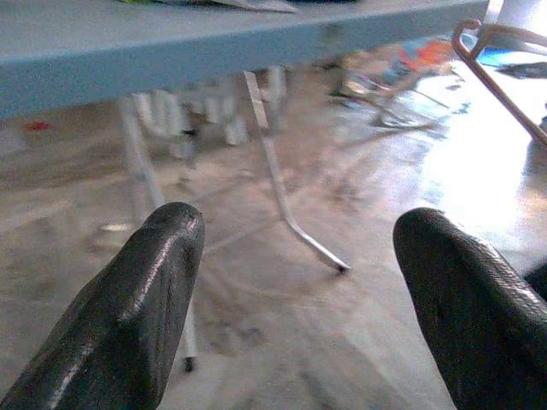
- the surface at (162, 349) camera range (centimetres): 7
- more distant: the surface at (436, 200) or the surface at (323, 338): surface at (436, 200)
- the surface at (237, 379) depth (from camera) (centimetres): 81
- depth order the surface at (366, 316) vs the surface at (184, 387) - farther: surface at (366, 316)
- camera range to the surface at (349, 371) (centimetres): 83
